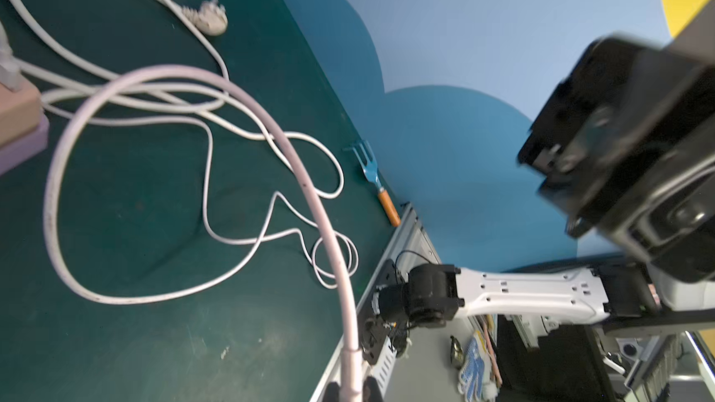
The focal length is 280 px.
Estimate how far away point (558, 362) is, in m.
1.23
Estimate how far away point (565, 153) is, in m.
0.16
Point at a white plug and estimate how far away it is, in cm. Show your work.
Pixel: (209, 17)
Edges: (193, 23), (225, 13)
Size in pixels = √((225 − 193)² + (23 − 13)²) = 34 px
Real size ≈ 4.4 cm
Depth = focal length × real size ÷ size in pixels = 280 × 4.4 ÷ 34 = 36.2 cm
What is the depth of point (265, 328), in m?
0.33
